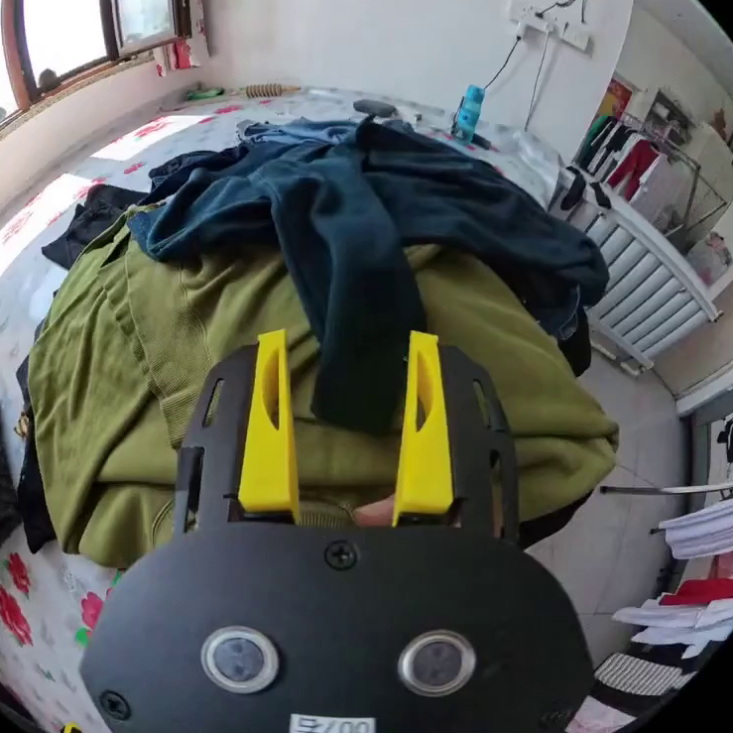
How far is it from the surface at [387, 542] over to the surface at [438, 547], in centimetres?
1.1 centimetres.

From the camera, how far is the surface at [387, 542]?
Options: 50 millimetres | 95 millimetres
50 millimetres

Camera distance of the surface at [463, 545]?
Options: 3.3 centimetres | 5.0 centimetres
5.0 centimetres

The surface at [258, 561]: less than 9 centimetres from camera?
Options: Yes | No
Yes

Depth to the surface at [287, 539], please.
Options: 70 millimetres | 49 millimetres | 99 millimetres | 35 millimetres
49 millimetres

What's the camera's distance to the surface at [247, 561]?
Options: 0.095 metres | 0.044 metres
0.044 metres

